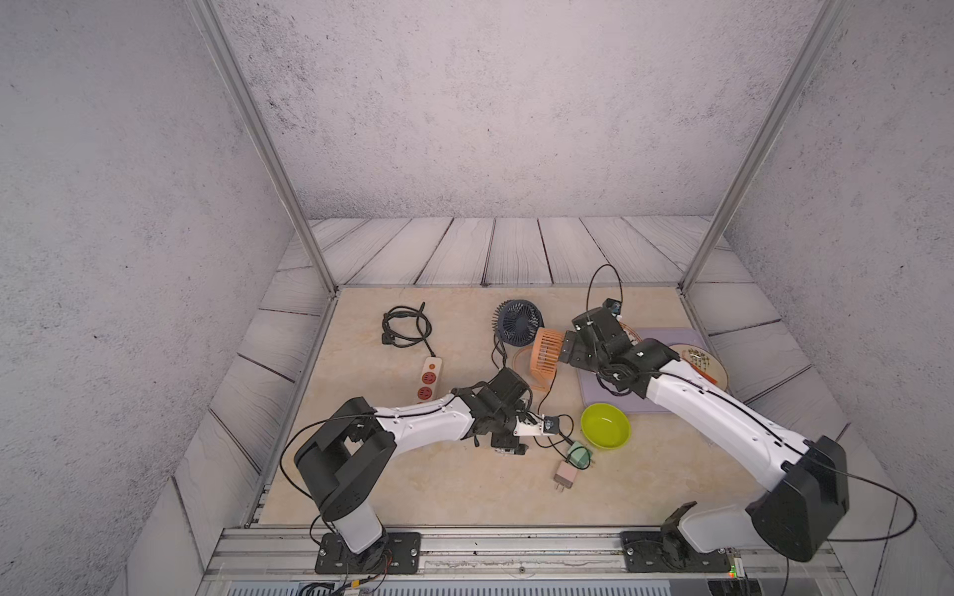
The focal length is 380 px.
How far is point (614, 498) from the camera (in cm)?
81.9
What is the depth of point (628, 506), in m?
0.81
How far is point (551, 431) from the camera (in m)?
0.74
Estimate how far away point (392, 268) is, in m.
1.23
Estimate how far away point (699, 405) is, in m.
0.49
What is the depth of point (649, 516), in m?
0.80
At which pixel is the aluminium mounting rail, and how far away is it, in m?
(576, 554), 0.758 m
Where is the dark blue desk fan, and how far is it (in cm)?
(516, 322), 101.9 cm
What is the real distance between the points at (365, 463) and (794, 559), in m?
0.52
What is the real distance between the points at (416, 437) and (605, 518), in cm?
51.7
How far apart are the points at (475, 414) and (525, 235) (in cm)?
65.5
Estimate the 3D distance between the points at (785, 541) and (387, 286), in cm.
112.5
